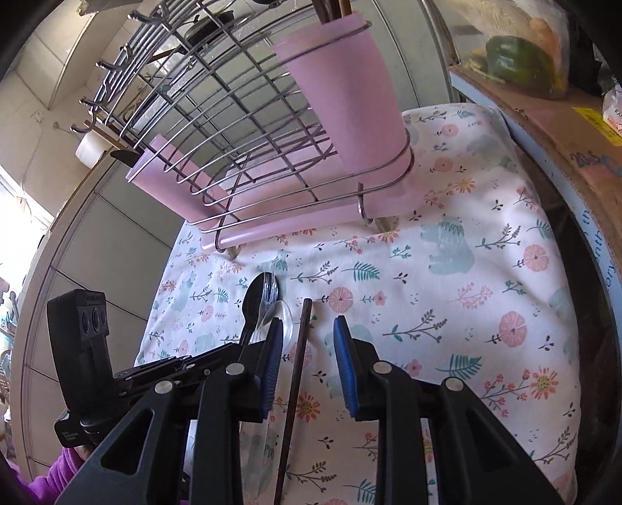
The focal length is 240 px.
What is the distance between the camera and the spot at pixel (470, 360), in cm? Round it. 12
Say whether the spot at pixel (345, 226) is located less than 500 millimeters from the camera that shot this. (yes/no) Yes
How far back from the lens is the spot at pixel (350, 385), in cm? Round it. 8
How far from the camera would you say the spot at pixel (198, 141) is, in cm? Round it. 89
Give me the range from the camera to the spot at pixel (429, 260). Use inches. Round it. 7
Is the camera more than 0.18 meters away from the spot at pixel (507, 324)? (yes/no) No
